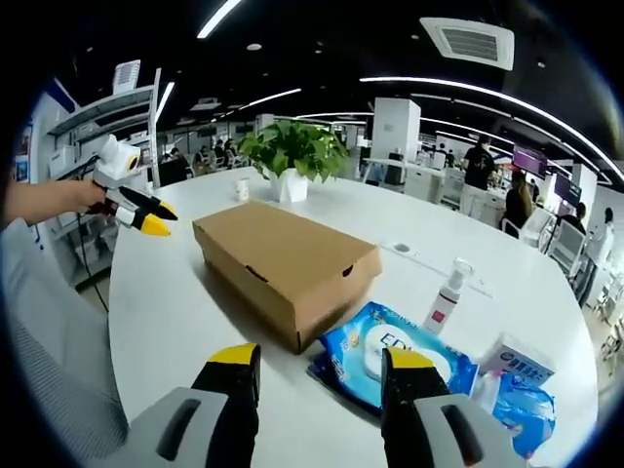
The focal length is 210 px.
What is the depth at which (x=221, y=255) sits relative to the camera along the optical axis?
10.25 inches

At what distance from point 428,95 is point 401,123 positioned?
3.818 ft

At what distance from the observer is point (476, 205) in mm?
2103

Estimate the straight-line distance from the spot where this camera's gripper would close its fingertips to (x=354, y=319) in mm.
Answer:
105

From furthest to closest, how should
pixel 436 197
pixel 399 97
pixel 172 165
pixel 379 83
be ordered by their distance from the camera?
pixel 399 97 > pixel 379 83 > pixel 436 197 > pixel 172 165

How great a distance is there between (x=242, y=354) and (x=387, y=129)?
597.3 centimetres

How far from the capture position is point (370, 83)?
11.800 feet

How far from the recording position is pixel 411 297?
31.7 centimetres

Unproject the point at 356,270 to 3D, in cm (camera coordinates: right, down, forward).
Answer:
(4.2, 2.2, 23.8)

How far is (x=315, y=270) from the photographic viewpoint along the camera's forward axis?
21.6cm

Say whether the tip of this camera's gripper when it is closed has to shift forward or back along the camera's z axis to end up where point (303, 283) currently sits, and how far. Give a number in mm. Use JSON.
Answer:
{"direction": "forward", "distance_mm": 69}

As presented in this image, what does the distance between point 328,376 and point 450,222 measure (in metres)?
0.736

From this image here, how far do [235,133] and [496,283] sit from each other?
22.931ft

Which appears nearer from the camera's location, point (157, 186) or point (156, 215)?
point (156, 215)

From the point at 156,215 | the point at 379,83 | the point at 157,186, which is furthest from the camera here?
the point at 379,83

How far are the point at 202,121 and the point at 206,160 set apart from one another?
132.7 cm

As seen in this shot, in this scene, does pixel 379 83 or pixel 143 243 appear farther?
pixel 379 83

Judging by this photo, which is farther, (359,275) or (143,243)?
(143,243)

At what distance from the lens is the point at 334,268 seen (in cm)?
22.1

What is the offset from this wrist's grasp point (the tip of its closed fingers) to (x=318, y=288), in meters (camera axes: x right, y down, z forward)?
(-0.014, -0.020, 0.067)

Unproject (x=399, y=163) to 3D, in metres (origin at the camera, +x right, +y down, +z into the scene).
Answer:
(1.388, -1.559, 3.230)

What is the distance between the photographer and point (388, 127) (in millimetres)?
4631

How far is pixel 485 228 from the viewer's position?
26.80 inches

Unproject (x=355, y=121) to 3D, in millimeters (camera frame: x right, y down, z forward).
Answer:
(1056, -3970, 5338)

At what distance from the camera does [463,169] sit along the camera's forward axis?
2.089 metres

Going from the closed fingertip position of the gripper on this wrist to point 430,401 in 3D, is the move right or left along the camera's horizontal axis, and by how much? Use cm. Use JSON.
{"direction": "right", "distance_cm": 2.9}

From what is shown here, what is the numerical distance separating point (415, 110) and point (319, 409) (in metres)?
6.366
